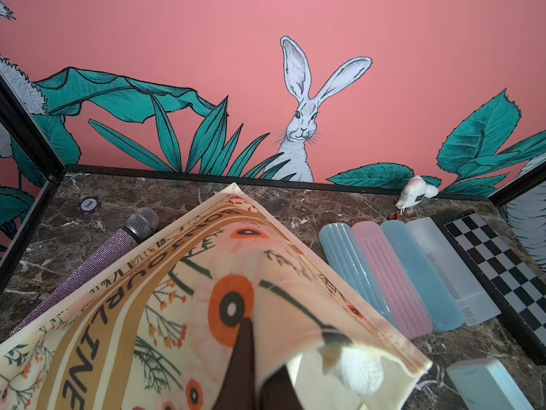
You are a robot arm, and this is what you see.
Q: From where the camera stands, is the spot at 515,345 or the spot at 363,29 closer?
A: the spot at 363,29
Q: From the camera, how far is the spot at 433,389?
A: 409 mm
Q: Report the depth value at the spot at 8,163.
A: 388 mm
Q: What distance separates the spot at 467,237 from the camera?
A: 577 mm
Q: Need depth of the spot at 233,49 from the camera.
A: 359 mm
